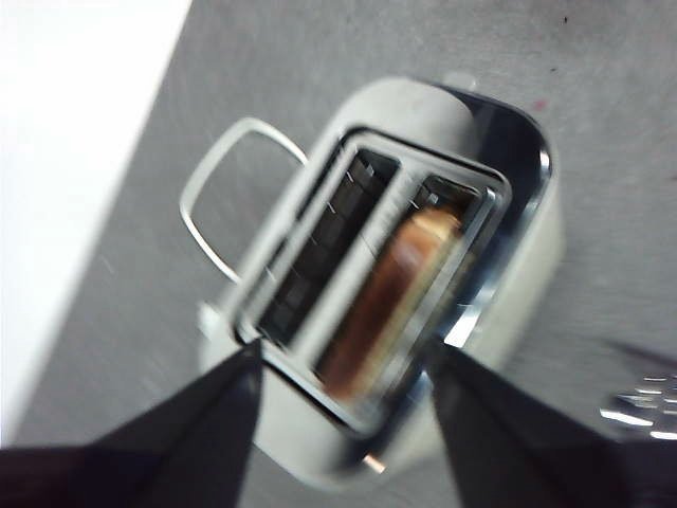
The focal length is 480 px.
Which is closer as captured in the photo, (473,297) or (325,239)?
(473,297)

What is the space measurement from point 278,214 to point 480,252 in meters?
0.136

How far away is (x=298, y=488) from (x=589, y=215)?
0.361m

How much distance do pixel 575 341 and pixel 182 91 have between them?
575mm

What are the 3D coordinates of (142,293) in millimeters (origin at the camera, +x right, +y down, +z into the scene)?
(-257, 49, 607)

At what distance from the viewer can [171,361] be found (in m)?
0.562

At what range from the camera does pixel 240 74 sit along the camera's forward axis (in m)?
0.624

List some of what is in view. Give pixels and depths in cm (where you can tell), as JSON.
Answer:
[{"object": "bench", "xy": [266, 64], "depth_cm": 60.9}, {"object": "toaster", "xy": [423, 266], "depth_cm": 25.7}, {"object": "steel rack", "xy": [640, 406], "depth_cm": 36.3}, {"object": "white cord", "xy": [214, 155]}]

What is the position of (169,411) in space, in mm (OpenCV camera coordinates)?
(-27, 24, 73)

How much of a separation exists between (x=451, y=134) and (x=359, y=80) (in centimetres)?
28.9

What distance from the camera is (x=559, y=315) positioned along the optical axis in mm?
400

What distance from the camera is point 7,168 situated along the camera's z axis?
537 mm

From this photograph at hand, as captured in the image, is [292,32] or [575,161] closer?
[575,161]

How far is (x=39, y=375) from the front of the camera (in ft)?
2.126

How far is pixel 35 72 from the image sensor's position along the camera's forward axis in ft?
1.748

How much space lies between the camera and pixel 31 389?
64.7 cm

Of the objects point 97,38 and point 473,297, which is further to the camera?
point 97,38

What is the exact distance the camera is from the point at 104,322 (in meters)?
0.622
